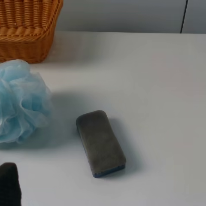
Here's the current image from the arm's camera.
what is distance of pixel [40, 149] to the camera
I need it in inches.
16.5 in
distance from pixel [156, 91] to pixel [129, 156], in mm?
156 mm
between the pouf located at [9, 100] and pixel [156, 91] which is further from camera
pixel [156, 91]
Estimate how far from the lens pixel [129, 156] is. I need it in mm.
403 mm
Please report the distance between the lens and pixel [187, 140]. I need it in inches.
16.5 in
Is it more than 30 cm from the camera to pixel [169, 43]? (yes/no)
yes
